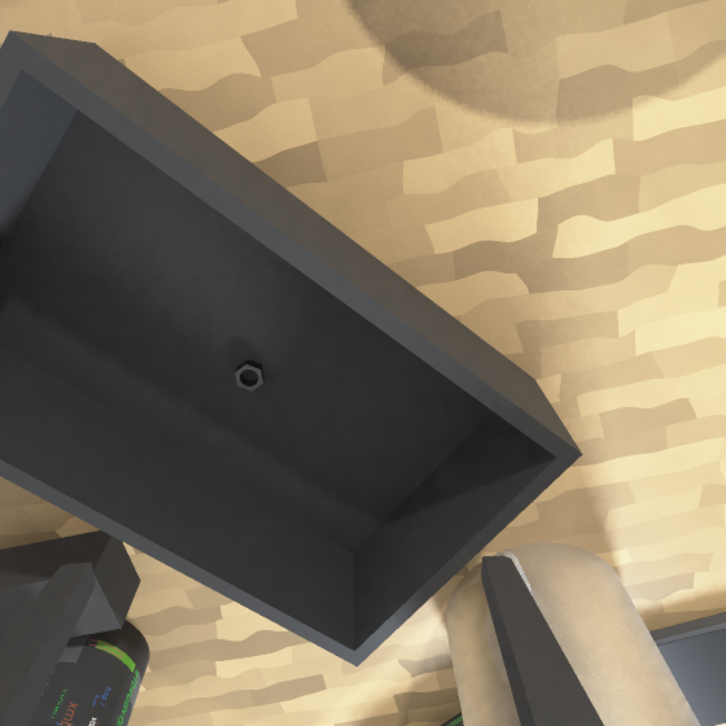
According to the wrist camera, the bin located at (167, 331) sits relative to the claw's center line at 1.6 cm up.
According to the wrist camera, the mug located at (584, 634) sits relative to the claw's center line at 8.8 cm down.
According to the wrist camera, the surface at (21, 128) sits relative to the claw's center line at 8.7 cm up.
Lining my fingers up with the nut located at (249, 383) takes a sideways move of 2.4 cm to the left.
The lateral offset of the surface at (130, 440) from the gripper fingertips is 6.9 cm to the left.
